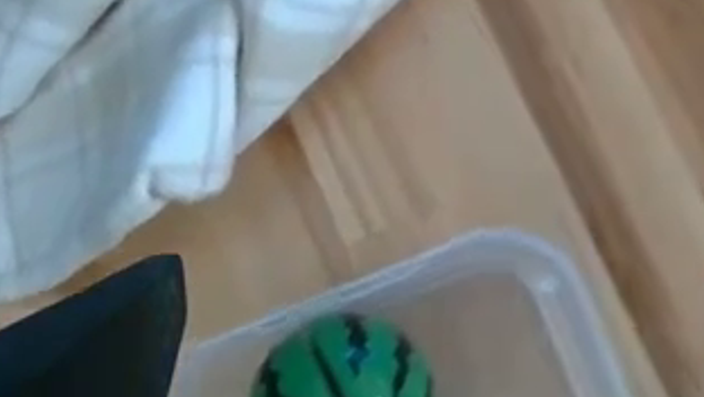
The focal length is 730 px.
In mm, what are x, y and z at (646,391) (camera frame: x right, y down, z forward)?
(108, 71, 267)

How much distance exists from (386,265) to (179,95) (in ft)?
0.340

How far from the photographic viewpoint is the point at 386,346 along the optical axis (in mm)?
238

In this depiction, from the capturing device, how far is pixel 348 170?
0.960ft

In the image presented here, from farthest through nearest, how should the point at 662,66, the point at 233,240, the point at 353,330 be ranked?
the point at 233,240 → the point at 662,66 → the point at 353,330

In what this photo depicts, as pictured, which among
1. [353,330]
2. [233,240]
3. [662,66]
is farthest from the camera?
[233,240]

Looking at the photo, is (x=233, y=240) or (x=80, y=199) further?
(x=233, y=240)

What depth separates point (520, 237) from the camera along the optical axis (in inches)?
10.97

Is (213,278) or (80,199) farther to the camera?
(213,278)

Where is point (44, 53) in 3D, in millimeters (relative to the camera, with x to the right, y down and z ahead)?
(-117, -56, 283)

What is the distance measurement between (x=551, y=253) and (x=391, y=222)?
62 mm

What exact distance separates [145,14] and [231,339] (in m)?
0.130

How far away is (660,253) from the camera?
0.268m

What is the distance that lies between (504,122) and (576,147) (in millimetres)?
29

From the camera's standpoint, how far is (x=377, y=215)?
0.289m

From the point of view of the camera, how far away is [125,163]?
0.791ft

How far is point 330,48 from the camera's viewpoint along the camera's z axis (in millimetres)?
262

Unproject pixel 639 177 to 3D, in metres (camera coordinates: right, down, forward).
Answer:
(0.109, -0.008, 0.271)

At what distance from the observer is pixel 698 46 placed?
10.59 inches

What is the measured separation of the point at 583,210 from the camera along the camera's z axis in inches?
10.81

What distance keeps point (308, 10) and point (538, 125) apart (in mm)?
99
